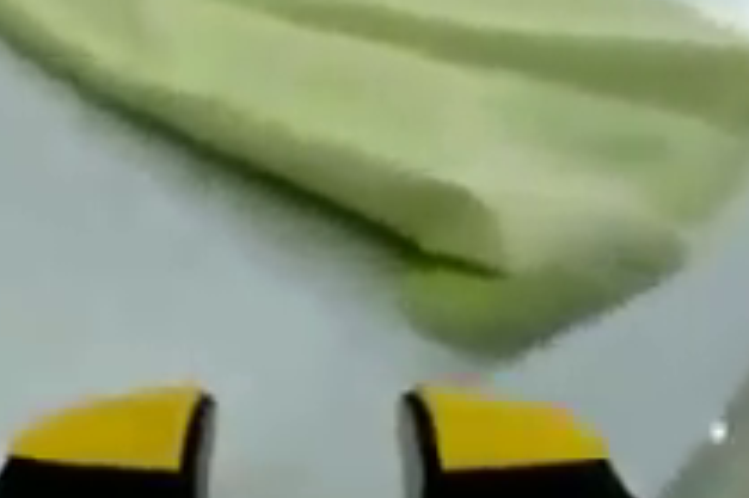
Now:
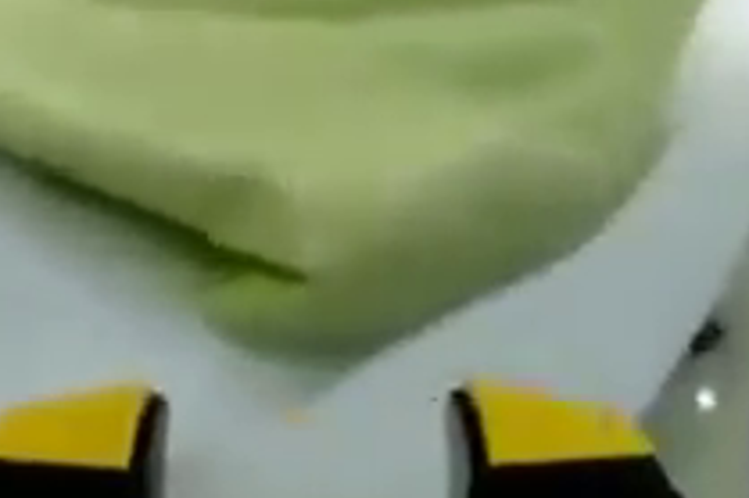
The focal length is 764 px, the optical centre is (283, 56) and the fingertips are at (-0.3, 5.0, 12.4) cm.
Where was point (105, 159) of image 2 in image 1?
[329, 170]
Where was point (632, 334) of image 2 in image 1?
[713, 356]
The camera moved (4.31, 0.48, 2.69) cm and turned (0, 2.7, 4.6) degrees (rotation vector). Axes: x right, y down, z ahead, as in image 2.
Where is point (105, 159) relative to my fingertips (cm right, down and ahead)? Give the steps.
Match in image 1: (329, 170)
Lens distortion: small
Without the rotation = (329, 170) rotated by (0, -2.7, -4.6) degrees = (302, 167)
Parallax in x = 302 - 105 = 197 px
Pixels from centre = 302 - 283 = 19 px
Depth = (focal length * move right - pixels from centre * move ahead) / parallax = (764 * 4.31 - 19 * 2.69) / 197 = (3292.84 - 51.11) / 197 = 3241.73 / 197 = 16.5 cm
Right of the camera = (x - centre x) * depth / focal length = (105 - 283) * 16.5 / 764 = -3.8 cm
Down from the camera = (y - centre y) * depth / focal length = (159 - 56) * 16.5 / 764 = 2.2 cm
Offset = (right, down, depth) - fingertips = (-3.8, 2.2, 16.5) - (-0.3, 5.0, 12.4) = (-3.5, -2.8, 4.1) cm
Would the fingertips close on that exact spot? no
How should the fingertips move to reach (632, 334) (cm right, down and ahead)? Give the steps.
Match in image 1: (713, 356)
Lens distortion: too large to triangulate
Depth by eye ~ 17.6 cm
Right of the camera ~ 9.2 cm
Down from the camera ~ 7.3 cm
Offset = (right, down, depth) - fingertips = (9.2, 7.3, 17.6) - (-0.3, 5.0, 12.4) = (9.5, 2.3, 5.2) cm
Would the fingertips close on that exact spot? no
